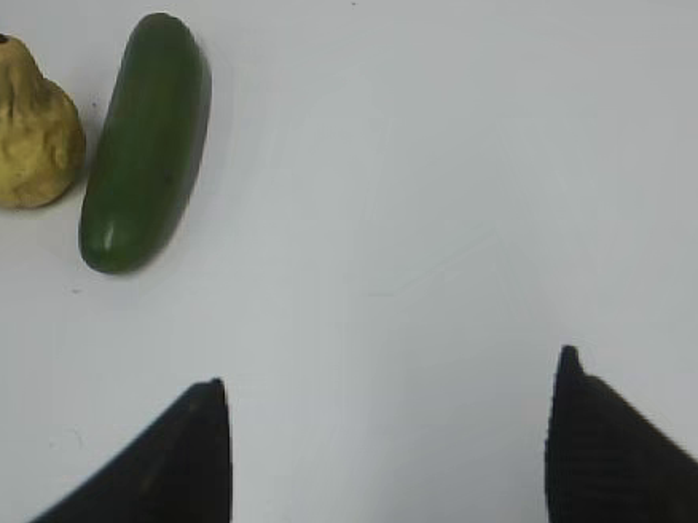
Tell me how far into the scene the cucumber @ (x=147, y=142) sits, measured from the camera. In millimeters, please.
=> Estimated at 409 mm.
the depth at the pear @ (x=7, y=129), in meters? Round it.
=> Close to 0.40 m.
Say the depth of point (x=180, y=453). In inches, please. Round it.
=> That's 4 in.
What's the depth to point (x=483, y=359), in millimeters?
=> Somewhere near 361 mm.
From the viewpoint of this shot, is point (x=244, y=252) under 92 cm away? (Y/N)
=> Y
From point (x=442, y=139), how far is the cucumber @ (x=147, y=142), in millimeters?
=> 159 mm
